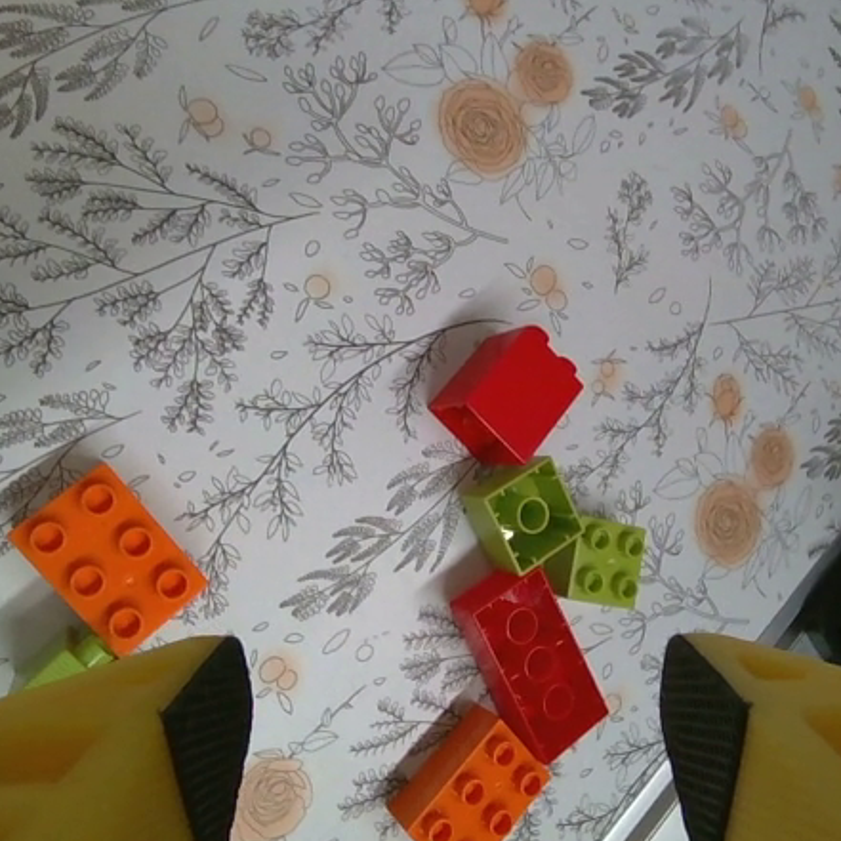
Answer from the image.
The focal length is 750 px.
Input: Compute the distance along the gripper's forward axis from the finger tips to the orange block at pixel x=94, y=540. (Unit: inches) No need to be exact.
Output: 4 inches
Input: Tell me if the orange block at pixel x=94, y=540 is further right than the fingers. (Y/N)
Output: N
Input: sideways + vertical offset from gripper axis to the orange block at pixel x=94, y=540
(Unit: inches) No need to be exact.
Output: 4 inches left and 2 inches down
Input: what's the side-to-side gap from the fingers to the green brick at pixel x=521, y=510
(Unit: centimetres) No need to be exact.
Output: 3 centimetres right
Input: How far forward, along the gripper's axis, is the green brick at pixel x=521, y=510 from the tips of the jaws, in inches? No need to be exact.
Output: 6 inches
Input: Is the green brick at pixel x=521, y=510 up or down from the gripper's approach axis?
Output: down
